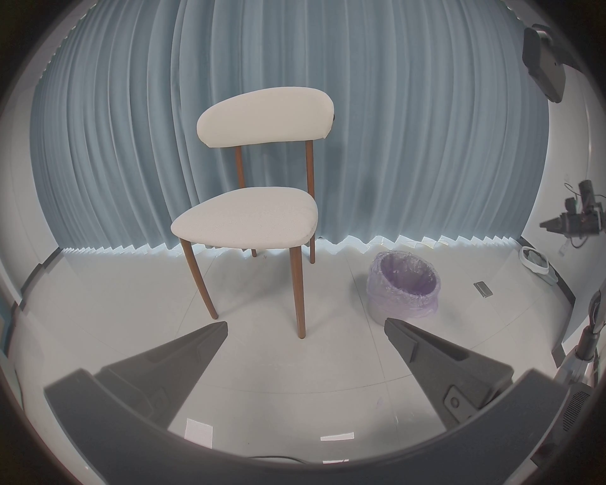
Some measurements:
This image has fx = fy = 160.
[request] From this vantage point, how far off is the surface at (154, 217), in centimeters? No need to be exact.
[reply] Approximately 80 centimeters.
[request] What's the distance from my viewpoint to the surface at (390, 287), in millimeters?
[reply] Approximately 454 millimeters.
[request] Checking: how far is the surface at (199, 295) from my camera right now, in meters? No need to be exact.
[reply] Approximately 0.70 meters.
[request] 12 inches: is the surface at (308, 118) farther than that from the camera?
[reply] Yes.
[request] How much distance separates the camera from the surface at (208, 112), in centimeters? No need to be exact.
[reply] Approximately 43 centimeters.
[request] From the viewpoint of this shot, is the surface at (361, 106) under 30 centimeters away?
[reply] No.
